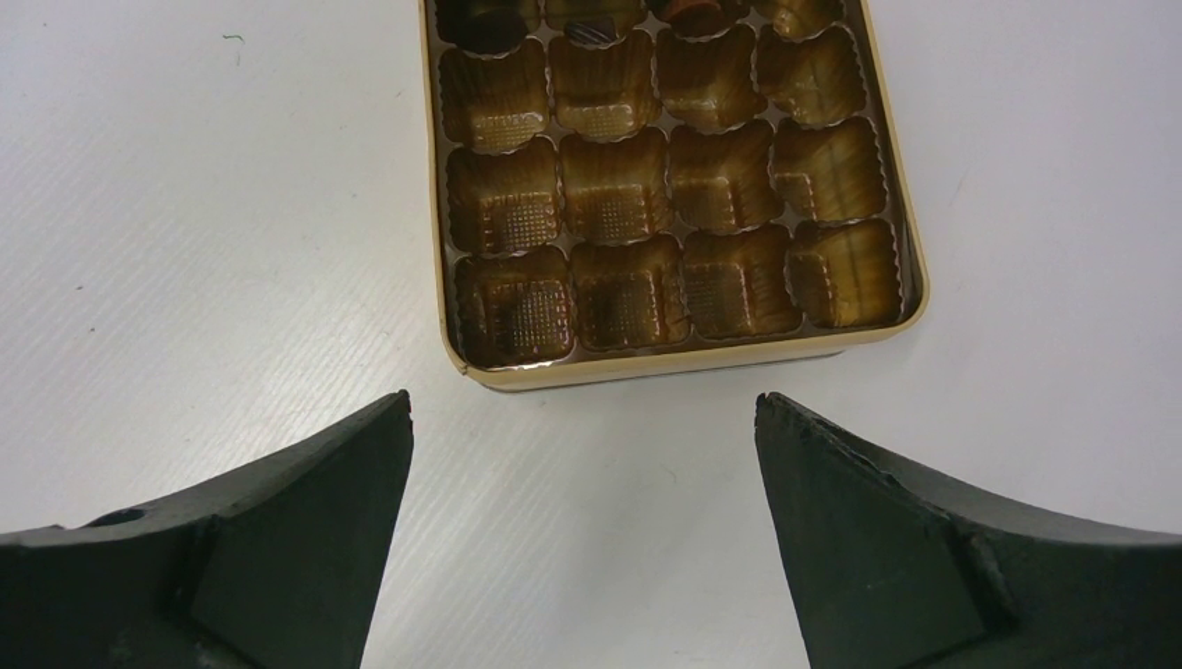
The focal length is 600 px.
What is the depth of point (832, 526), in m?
0.102
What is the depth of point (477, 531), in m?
0.258
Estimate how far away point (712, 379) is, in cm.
27.3
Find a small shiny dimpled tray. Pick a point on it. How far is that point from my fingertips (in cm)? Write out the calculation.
Where the fingertips would meet: pixel (581, 404), depth ≈ 15.0 cm
Small shiny dimpled tray: pixel (675, 226), depth ≈ 22.4 cm
Ahead = object depth - fingertip depth = 22.4 - 15.0 = 7.4 cm
Right of the fingertips ≈ 3.4 cm
Down from the fingertips ≈ -5.8 cm
Total distance = √(ahead² + right² + down²) = √(7.4² + 3.4² + (-5.8)²) = 10.0 cm
